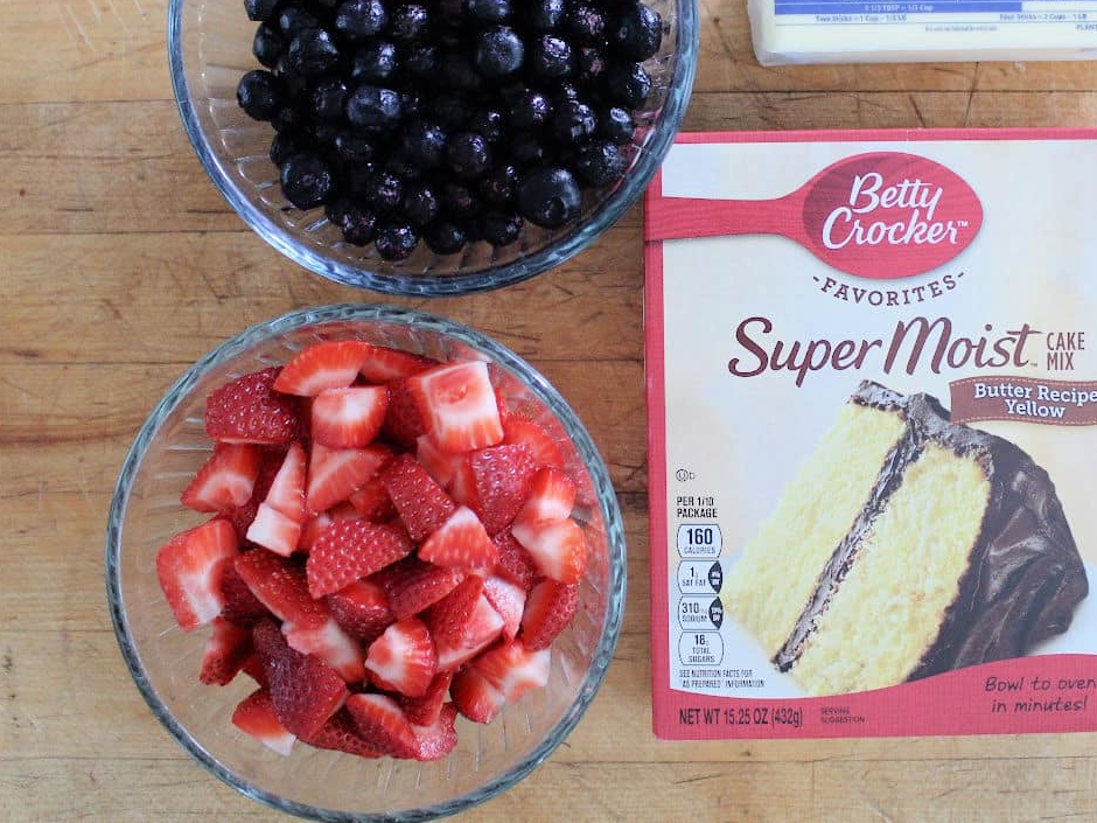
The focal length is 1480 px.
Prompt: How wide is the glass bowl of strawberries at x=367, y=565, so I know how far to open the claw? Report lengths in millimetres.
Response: Around 152 millimetres.

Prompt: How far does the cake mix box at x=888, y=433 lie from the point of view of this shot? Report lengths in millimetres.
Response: Around 464 millimetres.

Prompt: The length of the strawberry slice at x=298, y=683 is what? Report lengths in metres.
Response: Around 0.034 metres.

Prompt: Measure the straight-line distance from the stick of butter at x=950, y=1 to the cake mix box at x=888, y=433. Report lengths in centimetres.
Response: Around 13.5 centimetres.

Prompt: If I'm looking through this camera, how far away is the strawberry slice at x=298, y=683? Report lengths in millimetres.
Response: Around 415 millimetres.

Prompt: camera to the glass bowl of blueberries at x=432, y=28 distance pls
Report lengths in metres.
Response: Around 0.406 metres.

